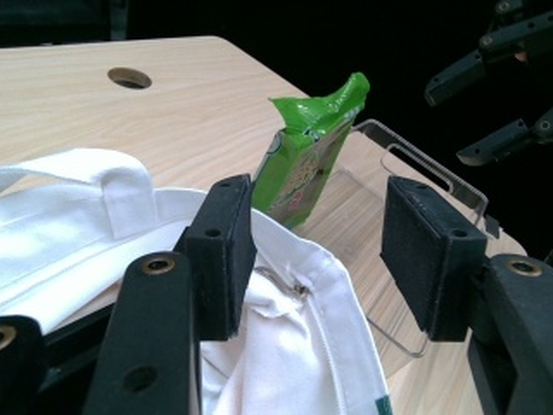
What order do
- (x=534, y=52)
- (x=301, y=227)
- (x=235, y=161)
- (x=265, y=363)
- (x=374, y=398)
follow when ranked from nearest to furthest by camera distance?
(x=374, y=398)
(x=265, y=363)
(x=534, y=52)
(x=301, y=227)
(x=235, y=161)

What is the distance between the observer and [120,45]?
0.504m

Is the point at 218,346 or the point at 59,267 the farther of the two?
the point at 218,346

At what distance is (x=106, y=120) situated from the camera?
384 millimetres

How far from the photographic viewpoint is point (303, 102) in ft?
0.748

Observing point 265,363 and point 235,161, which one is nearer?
point 265,363

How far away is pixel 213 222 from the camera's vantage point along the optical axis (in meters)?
0.085

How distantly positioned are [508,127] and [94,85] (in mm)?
404

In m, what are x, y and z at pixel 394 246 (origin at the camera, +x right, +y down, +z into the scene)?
(0.034, 0.011, 0.106)

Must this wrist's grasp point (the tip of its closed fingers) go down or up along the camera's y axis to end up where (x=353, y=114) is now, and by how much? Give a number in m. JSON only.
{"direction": "up", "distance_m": 0.074}

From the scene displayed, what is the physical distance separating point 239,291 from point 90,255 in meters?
0.137

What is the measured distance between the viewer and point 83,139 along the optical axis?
354 millimetres

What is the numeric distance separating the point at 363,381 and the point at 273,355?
0.051 m

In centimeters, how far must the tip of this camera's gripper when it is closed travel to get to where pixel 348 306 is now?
9.4

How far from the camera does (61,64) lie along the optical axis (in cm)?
42.5

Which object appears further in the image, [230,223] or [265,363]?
[265,363]

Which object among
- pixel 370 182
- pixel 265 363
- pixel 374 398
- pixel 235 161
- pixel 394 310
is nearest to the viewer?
pixel 374 398

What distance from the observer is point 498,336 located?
0.070 m

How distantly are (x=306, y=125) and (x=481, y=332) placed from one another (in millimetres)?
170

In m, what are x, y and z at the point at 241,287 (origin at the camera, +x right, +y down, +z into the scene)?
(-0.008, 0.019, 0.089)

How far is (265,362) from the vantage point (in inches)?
8.06

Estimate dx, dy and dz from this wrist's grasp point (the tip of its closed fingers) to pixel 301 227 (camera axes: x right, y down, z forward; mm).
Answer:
(10, 12, 259)

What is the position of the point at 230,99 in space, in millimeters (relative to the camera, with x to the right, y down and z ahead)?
(-61, -145, 506)

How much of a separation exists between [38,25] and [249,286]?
98.1cm

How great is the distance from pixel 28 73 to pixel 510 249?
60.4cm

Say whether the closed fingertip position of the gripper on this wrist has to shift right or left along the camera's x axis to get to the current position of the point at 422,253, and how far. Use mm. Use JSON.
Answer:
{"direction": "right", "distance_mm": 20}

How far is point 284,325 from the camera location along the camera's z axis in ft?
0.681
